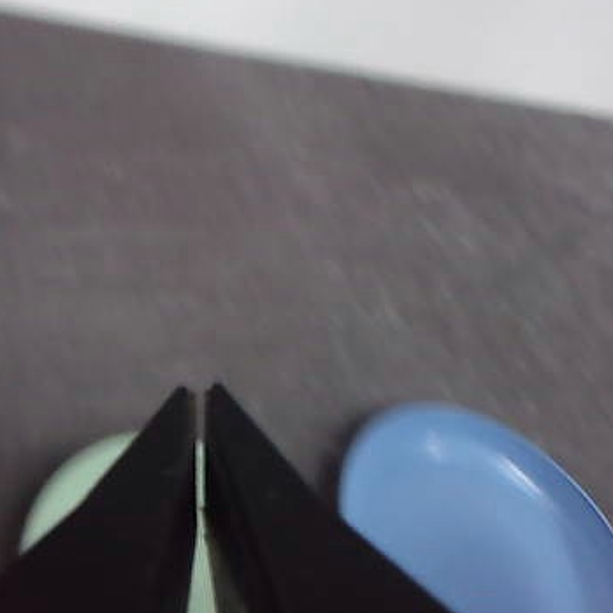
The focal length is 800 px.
Which way is the blue plate at pixel [496, 524] from the fingertips, left or right, and how far?
7.1 inches to the right
find the forward offset of the blue plate at pixel [496, 524] from the fingertips along the tool axis
11.6 inches
on the wrist cam picture how far up or down is the blue plate at pixel [496, 524] from where the fingers aim
11.0 inches down
